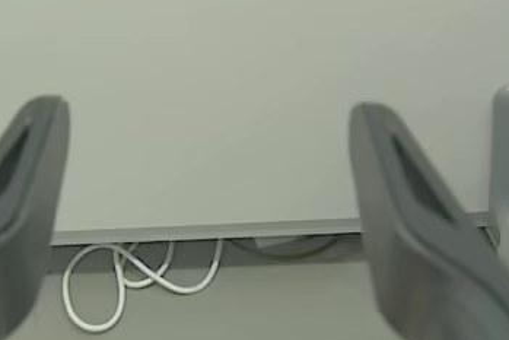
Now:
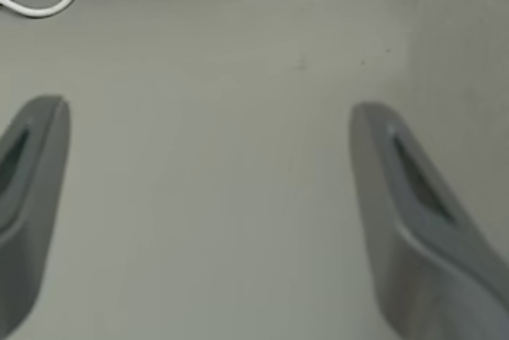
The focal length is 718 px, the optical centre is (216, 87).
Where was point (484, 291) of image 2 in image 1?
on the gripper
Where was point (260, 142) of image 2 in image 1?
out of view
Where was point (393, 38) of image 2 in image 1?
hidden
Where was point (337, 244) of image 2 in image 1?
out of view
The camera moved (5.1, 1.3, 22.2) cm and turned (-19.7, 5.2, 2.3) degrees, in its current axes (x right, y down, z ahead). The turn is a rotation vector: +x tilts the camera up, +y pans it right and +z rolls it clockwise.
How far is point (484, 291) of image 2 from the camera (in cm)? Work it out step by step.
In image 1: it moves with the camera, so can't triangulate
Depth ≈ 7.3 cm
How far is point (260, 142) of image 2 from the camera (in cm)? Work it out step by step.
In image 1: out of view, so can't triangulate
Depth ≈ 55.1 cm
